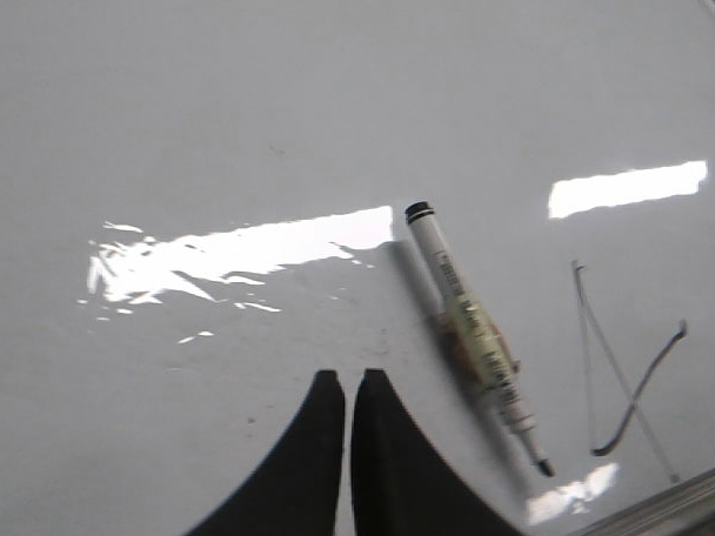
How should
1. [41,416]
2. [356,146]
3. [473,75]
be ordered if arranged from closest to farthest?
1. [41,416]
2. [356,146]
3. [473,75]

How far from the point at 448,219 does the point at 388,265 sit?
0.048 m

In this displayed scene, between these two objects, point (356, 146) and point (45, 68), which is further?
point (356, 146)

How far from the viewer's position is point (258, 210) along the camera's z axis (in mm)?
269

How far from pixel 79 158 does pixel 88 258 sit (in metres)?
0.047

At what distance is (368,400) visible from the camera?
0.322ft

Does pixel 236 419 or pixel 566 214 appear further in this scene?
pixel 566 214

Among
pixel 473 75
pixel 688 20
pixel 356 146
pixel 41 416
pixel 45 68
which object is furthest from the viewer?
pixel 688 20

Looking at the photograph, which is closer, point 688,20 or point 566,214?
point 566,214

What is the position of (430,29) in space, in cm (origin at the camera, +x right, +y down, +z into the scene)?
(4.6, -15.0, 36.1)

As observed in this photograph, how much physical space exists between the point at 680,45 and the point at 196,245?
424mm

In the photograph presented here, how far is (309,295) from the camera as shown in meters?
0.261

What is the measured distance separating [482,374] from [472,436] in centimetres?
2.7

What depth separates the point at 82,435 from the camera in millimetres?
208

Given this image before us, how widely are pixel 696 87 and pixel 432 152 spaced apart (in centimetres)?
26.1

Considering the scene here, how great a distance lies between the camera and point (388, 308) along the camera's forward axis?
0.273 meters

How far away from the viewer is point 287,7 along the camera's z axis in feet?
1.067

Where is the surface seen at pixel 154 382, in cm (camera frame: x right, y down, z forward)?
(-7.7, 4.3, 22.2)

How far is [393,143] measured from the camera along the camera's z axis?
31.5cm

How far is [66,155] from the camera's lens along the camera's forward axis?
0.802 feet

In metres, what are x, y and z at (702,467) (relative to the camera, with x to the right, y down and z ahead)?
(0.173, 0.099, 0.298)

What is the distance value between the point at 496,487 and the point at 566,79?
0.274 meters

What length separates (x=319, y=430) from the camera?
8.8 centimetres
